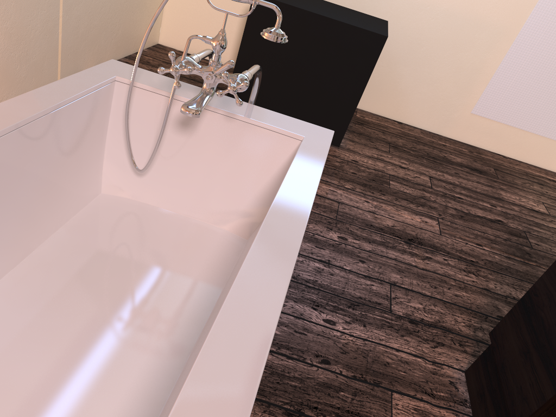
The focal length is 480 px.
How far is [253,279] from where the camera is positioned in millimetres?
860

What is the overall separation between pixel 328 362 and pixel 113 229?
33.7 inches

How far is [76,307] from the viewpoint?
1.19 metres

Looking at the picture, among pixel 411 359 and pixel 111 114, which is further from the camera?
pixel 411 359

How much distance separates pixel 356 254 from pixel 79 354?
1.48 meters

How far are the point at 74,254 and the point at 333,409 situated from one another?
920 mm

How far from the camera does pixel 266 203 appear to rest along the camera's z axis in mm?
1603

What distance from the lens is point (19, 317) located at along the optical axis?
1.12 meters

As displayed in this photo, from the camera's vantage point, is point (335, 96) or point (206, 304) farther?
point (335, 96)

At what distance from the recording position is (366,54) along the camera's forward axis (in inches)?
120

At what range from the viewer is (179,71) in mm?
1248

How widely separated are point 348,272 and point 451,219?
42.5 inches

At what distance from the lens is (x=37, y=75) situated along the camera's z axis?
279 centimetres

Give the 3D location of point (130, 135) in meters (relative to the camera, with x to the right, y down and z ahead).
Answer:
(-0.49, -0.30, 1.58)

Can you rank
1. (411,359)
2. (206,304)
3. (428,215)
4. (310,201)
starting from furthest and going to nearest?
(428,215) > (411,359) > (206,304) > (310,201)

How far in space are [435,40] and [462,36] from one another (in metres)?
0.20

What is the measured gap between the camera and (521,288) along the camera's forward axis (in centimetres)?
245

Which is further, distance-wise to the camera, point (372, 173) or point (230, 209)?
point (372, 173)

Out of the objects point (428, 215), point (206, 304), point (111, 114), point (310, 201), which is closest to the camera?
point (310, 201)

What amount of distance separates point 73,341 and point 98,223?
47 centimetres

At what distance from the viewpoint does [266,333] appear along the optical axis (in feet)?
2.50

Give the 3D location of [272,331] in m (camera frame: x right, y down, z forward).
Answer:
(-0.01, 0.17, 0.77)

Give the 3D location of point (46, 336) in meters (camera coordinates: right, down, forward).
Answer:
(-0.53, 0.25, 1.10)
